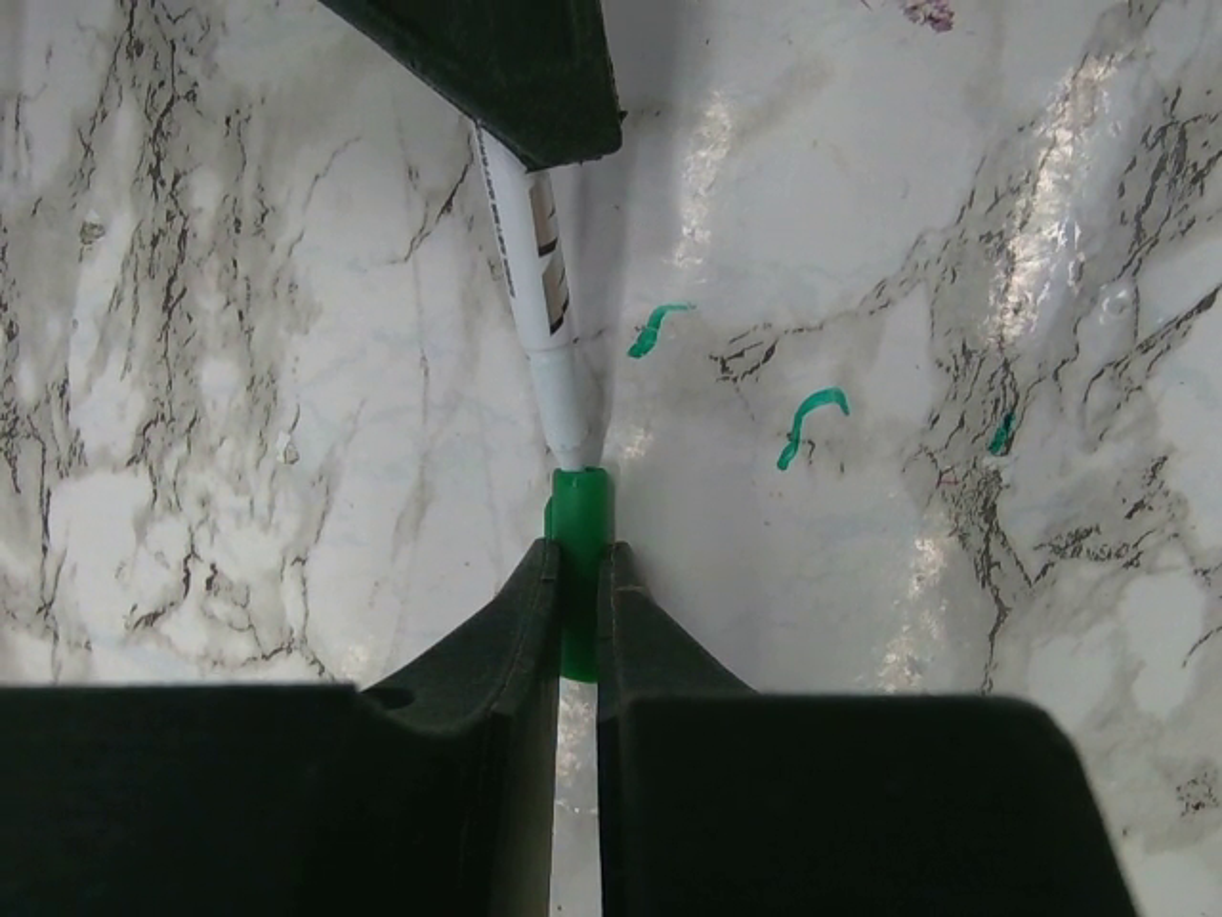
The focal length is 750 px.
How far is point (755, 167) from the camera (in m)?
0.142
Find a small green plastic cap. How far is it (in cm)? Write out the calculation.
Position in the image: (579, 520)
Edges: (579, 472), (579, 681)
Span in the image = 681 − 472 = 209 px
True span ≈ 4.2 cm
Depth = focal length × true span / span in the image = 750 × 4.2 / 209 = 15.1 cm
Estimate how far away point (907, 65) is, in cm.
13.4
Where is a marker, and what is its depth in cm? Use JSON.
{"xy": [524, 205], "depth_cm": 11.4}
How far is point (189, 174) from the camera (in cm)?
16.4
